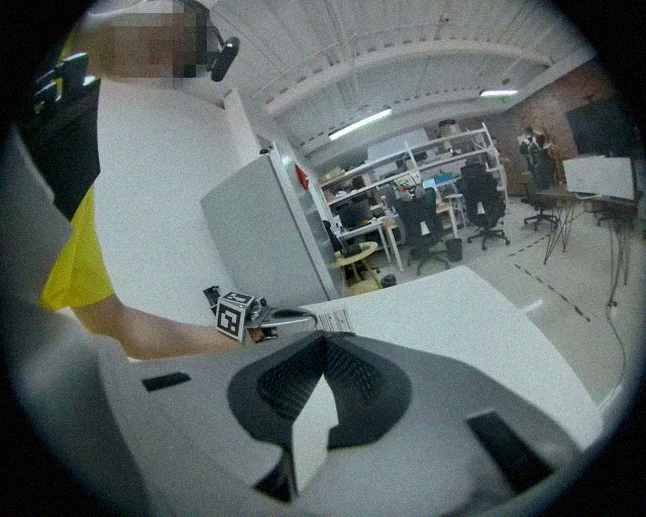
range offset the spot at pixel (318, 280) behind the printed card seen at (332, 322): 46 centimeters
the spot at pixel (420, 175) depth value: 141 centimeters
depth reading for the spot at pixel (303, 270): 73 centimeters
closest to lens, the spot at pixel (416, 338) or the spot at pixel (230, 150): The spot at pixel (416, 338)
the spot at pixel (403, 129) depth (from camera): 274 centimeters
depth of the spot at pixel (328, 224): 252 centimeters
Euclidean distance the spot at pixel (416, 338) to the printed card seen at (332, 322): 23 centimeters
